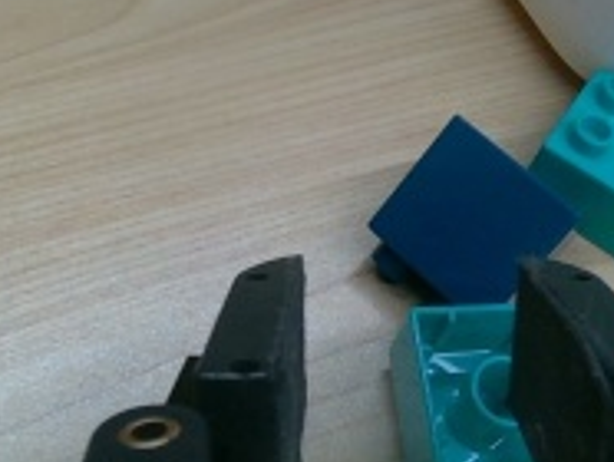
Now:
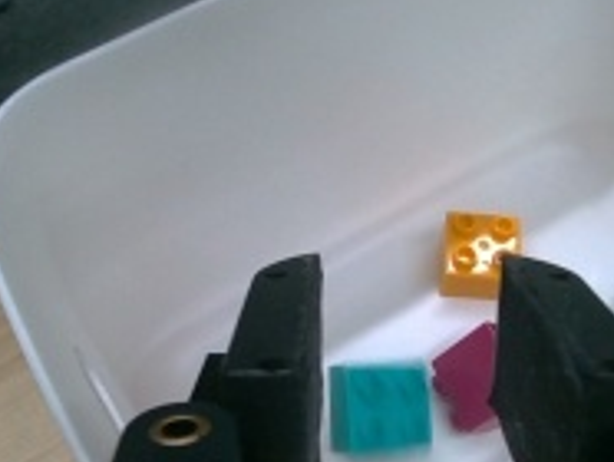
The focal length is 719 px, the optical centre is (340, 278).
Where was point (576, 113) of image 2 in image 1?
out of view
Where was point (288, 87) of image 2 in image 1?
out of view
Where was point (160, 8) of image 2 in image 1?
out of view
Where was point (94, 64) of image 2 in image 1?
out of view
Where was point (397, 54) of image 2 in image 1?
out of view
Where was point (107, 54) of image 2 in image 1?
out of view
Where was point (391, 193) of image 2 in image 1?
out of view
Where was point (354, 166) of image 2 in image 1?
out of view
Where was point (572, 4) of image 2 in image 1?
out of view
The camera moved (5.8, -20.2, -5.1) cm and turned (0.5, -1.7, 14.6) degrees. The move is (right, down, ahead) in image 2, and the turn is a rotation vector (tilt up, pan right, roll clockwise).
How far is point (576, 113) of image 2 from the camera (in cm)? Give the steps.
Same point in image 1: out of view, so can't triangulate
Estimated depth ≈ 33.3 cm
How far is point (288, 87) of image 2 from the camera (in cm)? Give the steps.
Same point in image 1: out of view, so can't triangulate
Estimated depth ≈ 23.3 cm
